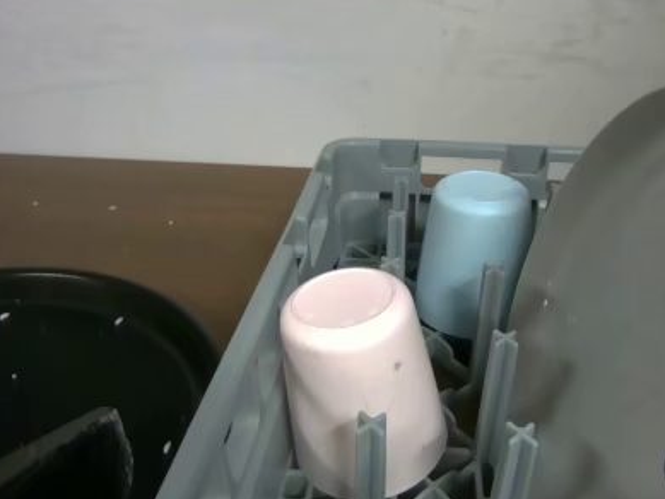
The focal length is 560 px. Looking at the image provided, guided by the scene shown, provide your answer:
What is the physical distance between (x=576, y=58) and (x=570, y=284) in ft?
1.141

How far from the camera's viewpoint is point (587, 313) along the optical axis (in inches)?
10.40

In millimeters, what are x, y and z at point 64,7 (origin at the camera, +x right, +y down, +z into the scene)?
(-278, -253, 600)

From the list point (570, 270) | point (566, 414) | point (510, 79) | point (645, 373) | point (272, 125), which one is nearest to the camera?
point (645, 373)

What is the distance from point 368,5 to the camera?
545 millimetres

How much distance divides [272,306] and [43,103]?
21.29 inches

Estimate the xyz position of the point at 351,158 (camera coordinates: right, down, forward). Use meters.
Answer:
(0.015, -0.070, 0.421)

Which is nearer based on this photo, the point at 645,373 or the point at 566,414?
the point at 645,373

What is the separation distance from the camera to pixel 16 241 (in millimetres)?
515

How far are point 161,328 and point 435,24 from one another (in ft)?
1.266

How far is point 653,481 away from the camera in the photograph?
187 millimetres

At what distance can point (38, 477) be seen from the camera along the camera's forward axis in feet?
0.254

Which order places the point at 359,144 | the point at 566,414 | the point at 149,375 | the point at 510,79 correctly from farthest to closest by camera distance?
the point at 510,79, the point at 359,144, the point at 149,375, the point at 566,414

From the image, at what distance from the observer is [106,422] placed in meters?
0.094

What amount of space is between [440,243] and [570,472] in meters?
0.138

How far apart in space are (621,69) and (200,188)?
451mm

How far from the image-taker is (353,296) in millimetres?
244

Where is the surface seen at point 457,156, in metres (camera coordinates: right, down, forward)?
(0.100, -0.075, 0.435)

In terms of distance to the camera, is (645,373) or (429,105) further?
(429,105)

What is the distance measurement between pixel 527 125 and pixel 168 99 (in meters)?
0.396

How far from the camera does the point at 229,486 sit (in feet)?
0.687

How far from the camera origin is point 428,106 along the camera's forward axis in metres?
0.586
